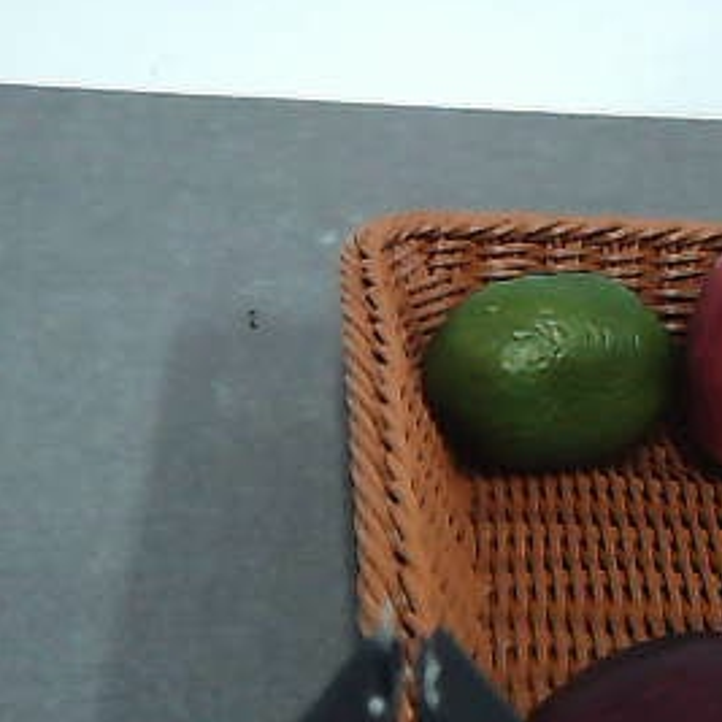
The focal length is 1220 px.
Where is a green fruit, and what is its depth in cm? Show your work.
Pixel: (550, 366)
Endpoints: (425, 371), (671, 371)
Apparent span = 671 − 425 = 246 px
Real span ≈ 7.4 cm
Distance from the camera = focal length × real span ÷ apparent span = 1220 × 7.4 ÷ 246 = 36.7 cm
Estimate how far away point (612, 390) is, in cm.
35.4
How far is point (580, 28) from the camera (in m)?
0.712
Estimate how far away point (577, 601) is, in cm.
32.3
